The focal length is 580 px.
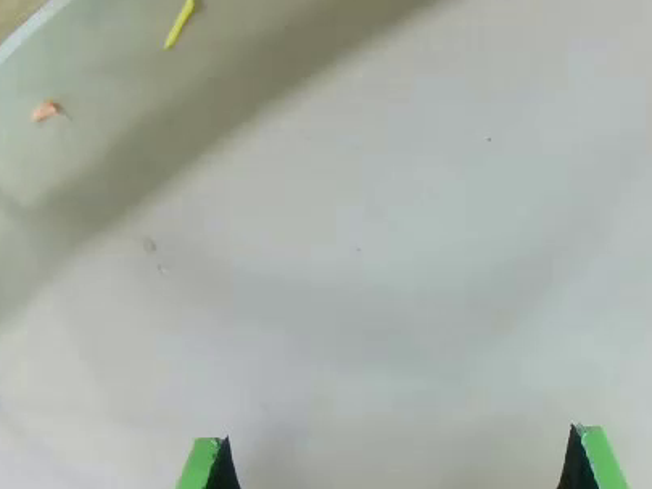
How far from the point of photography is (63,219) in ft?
0.923

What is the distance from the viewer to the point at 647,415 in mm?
203

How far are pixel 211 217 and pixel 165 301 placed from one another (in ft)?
0.142

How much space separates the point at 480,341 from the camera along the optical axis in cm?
22.5

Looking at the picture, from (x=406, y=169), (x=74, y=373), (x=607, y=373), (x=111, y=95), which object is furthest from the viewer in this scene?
(x=111, y=95)

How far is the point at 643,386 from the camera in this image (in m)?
0.206

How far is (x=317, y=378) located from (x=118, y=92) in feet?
0.583

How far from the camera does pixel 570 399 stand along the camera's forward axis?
0.697 ft

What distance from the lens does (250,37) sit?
272mm

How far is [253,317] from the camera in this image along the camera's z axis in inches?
9.77

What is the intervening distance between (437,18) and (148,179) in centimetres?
15.3

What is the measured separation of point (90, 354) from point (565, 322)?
0.216 metres

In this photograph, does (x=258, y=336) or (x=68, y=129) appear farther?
(x=68, y=129)

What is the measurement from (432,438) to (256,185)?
0.131 metres

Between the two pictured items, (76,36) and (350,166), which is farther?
(76,36)

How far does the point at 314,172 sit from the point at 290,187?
0.040ft

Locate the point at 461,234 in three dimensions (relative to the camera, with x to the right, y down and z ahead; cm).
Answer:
(5.5, -0.5, 23.4)

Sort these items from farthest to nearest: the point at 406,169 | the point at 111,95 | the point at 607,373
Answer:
the point at 111,95 > the point at 406,169 > the point at 607,373

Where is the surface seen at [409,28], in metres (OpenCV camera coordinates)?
(0.036, -0.100, 0.254)

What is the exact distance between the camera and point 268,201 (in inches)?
10.05

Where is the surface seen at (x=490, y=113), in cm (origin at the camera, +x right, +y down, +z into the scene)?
(6.9, -5.7, 23.9)

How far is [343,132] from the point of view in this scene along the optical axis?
0.252 meters

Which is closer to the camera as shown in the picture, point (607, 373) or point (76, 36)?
point (607, 373)
